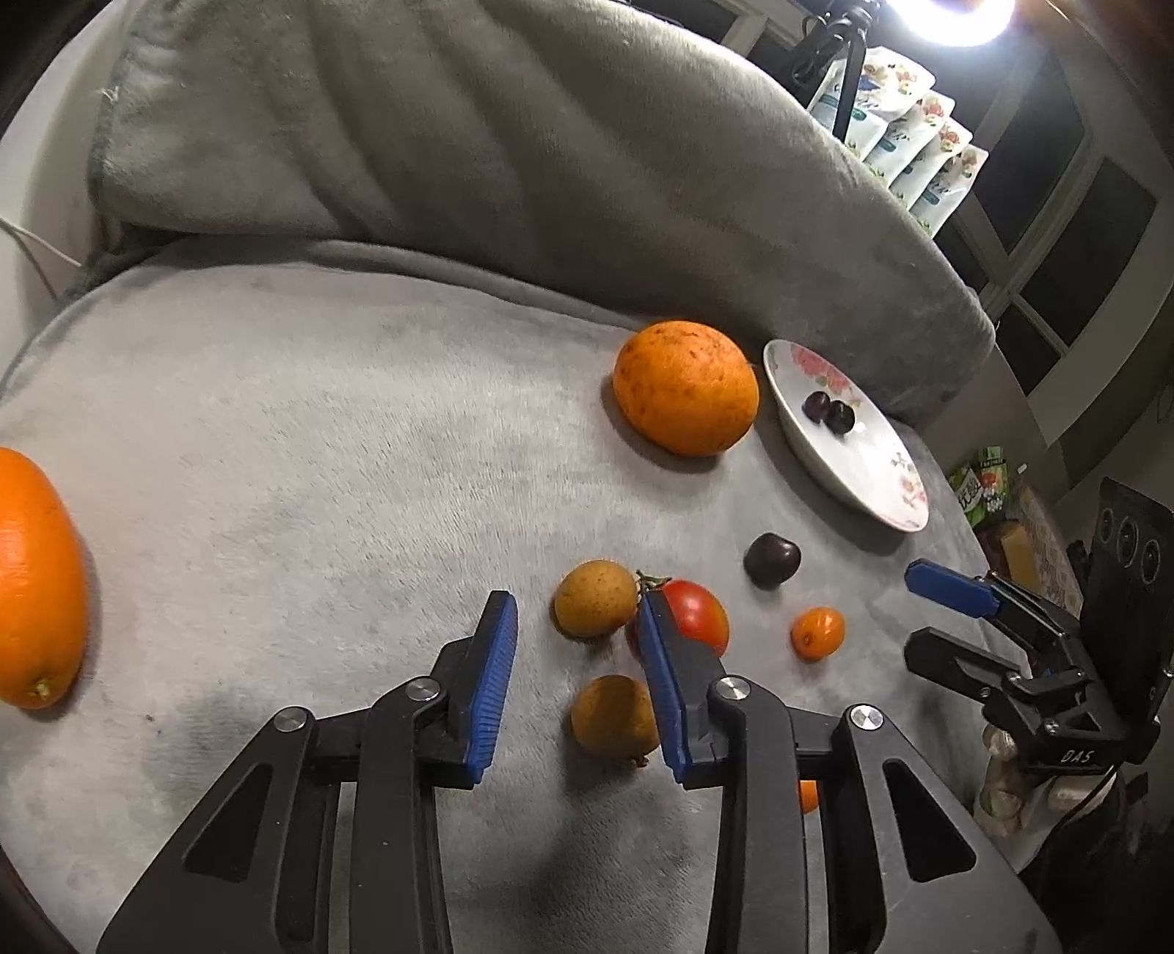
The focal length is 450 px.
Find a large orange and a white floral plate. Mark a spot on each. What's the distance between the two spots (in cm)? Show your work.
Large orange: at (682, 382), depth ≈ 18.5 cm
White floral plate: at (866, 465), depth ≈ 31.4 cm
Offset in the image plane ≈ 19.2 cm
Depth offset = 31.4 − 18.5 = 12.9 cm
Total distance = √(offset in the image plane² + depth offset²) = √(19.2² + 12.9²) = 23.1 cm
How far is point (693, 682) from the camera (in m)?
0.079
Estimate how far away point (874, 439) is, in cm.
32.8
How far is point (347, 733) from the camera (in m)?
0.069
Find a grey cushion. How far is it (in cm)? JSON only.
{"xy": [299, 452], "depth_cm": 13.9}
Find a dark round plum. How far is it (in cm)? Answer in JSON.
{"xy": [772, 558], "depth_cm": 18.7}
